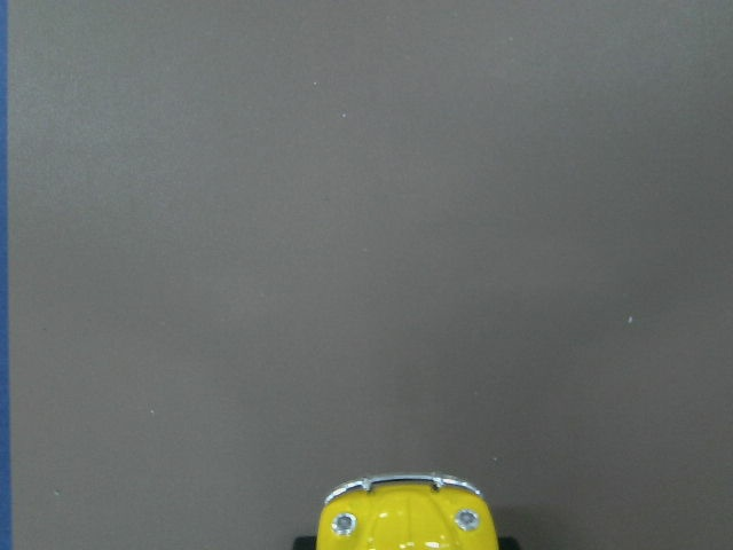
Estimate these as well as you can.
### depth from camera for the spot at pixel [155, 322]
~20.5cm

### depth from camera for the spot at pixel [402, 372]
~20.2cm

### depth from camera for the spot at pixel [542, 380]
~20.0cm

### depth from camera for the spot at pixel [629, 159]
~20.7cm

### depth from camera for the spot at pixel [75, 50]
~21.5cm

### depth from camera for the spot at pixel [728, 521]
~19.4cm

### What is the distance between the camera and the spot at pixel [531, 527]?
~19.6cm

### How much distance lies between the spot at pixel [155, 322] and the spot at pixel [542, 380], point to point?
~14.9cm

